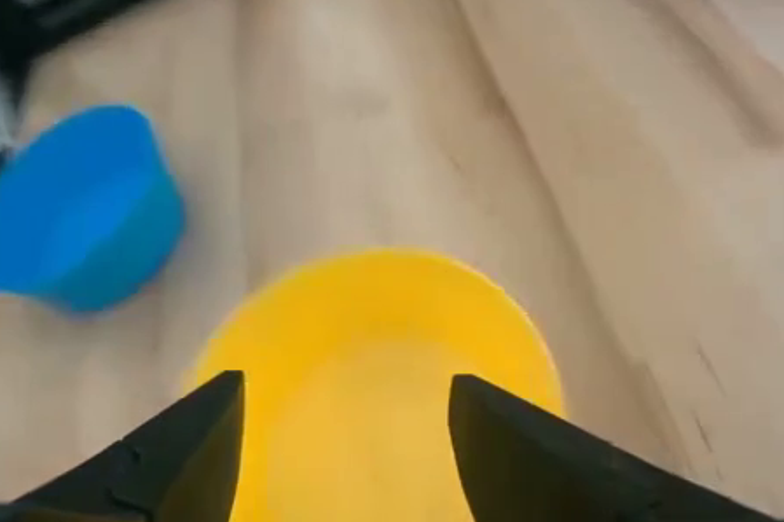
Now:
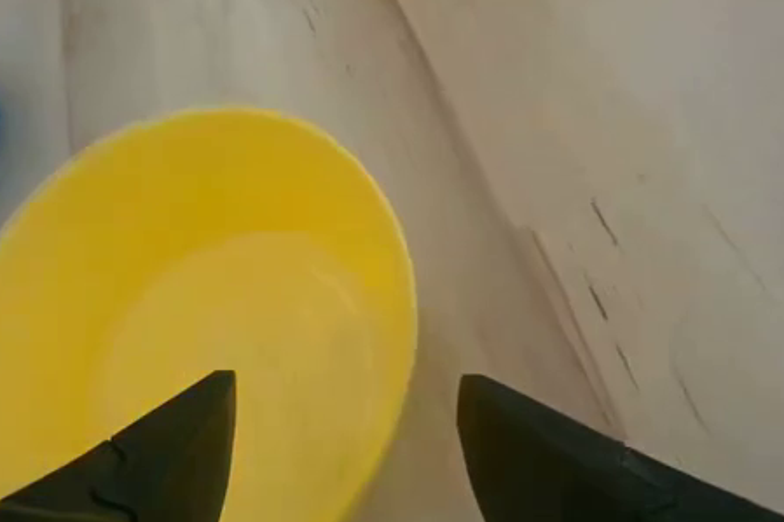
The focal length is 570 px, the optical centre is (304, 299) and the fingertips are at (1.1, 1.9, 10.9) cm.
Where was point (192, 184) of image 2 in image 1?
[367, 299]
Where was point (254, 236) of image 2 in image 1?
[407, 342]
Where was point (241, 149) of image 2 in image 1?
[414, 280]
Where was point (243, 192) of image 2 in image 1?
[406, 310]
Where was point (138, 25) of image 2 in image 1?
[306, 148]
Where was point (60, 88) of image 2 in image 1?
[237, 193]
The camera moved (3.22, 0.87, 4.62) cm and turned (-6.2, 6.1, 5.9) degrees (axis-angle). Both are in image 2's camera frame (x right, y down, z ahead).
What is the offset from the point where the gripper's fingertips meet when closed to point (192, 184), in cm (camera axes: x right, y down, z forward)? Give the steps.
Same point in image 1: (367, 299)
Lens distortion: small
With the camera's turn undone = (367, 299) rotated by (6.2, -6.1, -5.9) degrees = (303, 234)
Parallax in x = 303 − 192 = 111 px
Pixels from centre = 303 − 304 = -1 px
Depth = (focal length × move right − pixels from centre × move ahead) / parallax = (570 × 3.22 − (-1) × 4.62) / 111 = (1835.4 − (-4.62)) / 111 = 1840.02 / 111 = 16.6 cm
Right of the camera = (x − centre x) × depth / focal length = (192 − 304) × 16.6 / 570 = -3.3 cm
Down from the camera = (y − centre y) × depth / focal length = (184 − 299) × 16.6 / 570 = -3.3 cm
Offset = (right, down, depth) − fingertips = (-3.3, -3.3, 16.6) − (1.1, 1.9, 10.9) = (-4.4, -5.2, 5.7) cm
Between the fingers? no
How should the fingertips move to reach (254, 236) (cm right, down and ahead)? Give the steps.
Same point in image 1: (407, 342)
Lens distortion: small
With the camera's turn undone = (407, 342) rotated by (6.2, -6.1, -5.9) degrees = (346, 273)
Parallax in x = 346 − 254 = 92 px
Pixels from centre = 346 − 304 = 42 px
Depth = (focal length × move right − pixels from centre × move ahead) / parallax = (570 × 3.22 − 42 × 4.62) / 92 = (1835.4 − 194.04) / 92 = 1641.36 / 92 = 17.8 cm
Right of the camera = (x − centre x) × depth / focal length = (254 − 304) × 17.8 / 570 = -1.6 cm
Down from the camera = (y − centre y) × depth / focal length = (236 − 299) × 17.8 / 570 = -2.0 cm
Offset = (right, down, depth) − fingertips = (-1.6, -2.0, 17.8) − (1.1, 1.9, 10.9) = (-2.7, -3.9, 6.9) cm
Between the fingers? no
